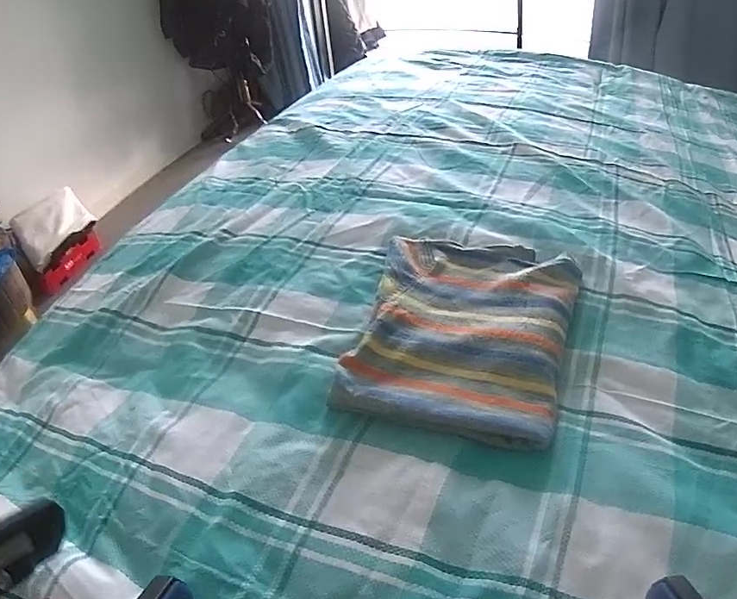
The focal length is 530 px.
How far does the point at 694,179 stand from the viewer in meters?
0.797

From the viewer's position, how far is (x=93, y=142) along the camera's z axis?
6.595 feet

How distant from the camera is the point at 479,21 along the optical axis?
9.500 feet

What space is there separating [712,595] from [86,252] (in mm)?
2017

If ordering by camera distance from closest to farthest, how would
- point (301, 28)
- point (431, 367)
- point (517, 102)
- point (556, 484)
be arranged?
point (556, 484) → point (431, 367) → point (517, 102) → point (301, 28)

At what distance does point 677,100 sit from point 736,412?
1.170 meters

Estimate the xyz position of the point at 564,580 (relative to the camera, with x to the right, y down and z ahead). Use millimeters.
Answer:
(130, 181, 298)

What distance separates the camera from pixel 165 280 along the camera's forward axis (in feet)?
2.167

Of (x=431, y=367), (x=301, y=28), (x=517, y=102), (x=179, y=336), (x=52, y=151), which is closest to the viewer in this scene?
(x=431, y=367)

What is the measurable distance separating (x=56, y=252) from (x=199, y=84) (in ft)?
4.138

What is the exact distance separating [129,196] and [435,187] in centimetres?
188.2

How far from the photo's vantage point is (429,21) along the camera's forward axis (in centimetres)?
310.3

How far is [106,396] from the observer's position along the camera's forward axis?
0.511m

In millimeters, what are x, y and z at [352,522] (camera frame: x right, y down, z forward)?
(-13, 157, 354)

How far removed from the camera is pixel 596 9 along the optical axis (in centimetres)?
198.5

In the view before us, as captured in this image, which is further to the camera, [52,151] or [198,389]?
[52,151]

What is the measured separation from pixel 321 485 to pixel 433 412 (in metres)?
0.110

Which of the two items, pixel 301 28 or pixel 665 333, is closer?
pixel 665 333

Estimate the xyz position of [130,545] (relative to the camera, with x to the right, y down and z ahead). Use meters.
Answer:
(-0.191, 0.180, 0.353)

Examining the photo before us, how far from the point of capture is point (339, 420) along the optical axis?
0.439 meters

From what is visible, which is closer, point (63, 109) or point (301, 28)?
point (63, 109)

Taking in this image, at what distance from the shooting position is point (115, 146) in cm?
213.1

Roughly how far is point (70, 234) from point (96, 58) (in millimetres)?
826
